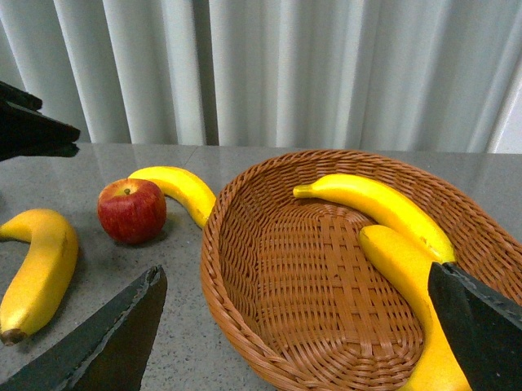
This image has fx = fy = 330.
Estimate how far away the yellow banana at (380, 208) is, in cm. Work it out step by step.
Physical size ≈ 16.2 cm
Edges: (317, 180), (448, 238)
Size in the image = √((448 - 317)² + (238 - 180)²) = 143 px
Depth = focal length · physical size / size in the image = 330 · 16.2 / 143 = 37.4 cm
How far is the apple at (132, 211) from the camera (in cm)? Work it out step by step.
Physical size ≈ 7.1 cm
Edges: (97, 211), (165, 211)
Size in the image = 165 - 97 = 68 px
Depth = focal length · physical size / size in the image = 330 · 7.1 / 68 = 34.5 cm
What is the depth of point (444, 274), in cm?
9.1
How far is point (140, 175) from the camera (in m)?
0.451
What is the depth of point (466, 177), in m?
0.526
